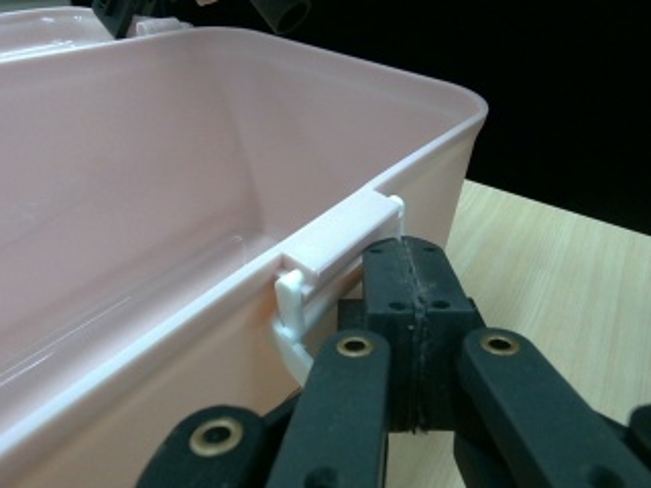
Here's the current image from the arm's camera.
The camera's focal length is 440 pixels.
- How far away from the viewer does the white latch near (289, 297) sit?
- 0.080 meters, roughly.
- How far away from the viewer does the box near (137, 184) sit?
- 0.239 meters, roughly.
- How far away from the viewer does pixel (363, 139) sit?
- 0.223 meters, roughly.
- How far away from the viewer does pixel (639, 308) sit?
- 0.251 meters, roughly.
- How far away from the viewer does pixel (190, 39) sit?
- 0.233 meters, roughly.
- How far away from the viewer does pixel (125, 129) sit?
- 0.223 meters, roughly.
